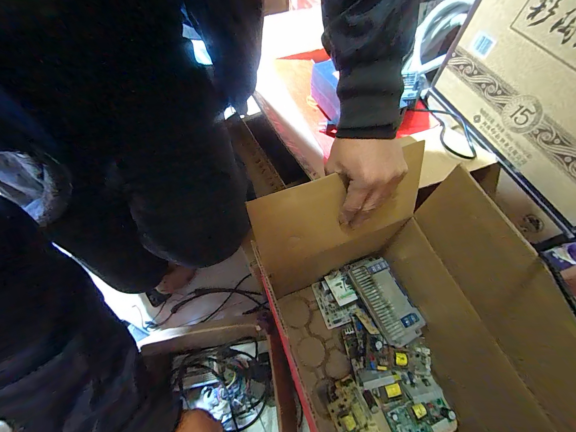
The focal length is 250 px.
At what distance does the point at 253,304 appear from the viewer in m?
0.622

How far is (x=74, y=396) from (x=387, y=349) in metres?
0.477

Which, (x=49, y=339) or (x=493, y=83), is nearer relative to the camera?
(x=49, y=339)

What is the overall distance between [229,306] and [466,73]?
714 millimetres

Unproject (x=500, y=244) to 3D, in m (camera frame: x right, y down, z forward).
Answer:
(0.250, 0.033, 0.290)

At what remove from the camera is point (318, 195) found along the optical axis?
0.329 meters

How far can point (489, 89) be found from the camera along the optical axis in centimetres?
43.9

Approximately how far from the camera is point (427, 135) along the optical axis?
1.875 ft

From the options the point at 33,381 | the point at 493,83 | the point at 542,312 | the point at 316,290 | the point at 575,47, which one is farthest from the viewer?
the point at 316,290

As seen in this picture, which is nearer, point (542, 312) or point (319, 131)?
point (542, 312)

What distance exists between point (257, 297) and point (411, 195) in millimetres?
448

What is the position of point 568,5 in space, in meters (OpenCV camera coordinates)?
(0.362, -0.271, 0.318)

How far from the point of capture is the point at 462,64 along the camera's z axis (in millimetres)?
471

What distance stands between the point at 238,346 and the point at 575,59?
2.406 ft

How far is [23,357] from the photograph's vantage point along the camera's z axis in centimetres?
22.6

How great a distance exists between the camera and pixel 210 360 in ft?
1.673

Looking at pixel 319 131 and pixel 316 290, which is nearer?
pixel 319 131

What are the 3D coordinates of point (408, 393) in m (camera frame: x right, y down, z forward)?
(0.242, 0.357, 0.495)

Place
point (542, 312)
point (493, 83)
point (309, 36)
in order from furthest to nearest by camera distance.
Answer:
point (309, 36) → point (493, 83) → point (542, 312)

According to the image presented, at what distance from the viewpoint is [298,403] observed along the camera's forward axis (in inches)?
20.81

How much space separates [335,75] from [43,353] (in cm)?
59.9

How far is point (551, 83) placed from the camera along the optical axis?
358 mm

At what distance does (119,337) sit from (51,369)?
6.5cm
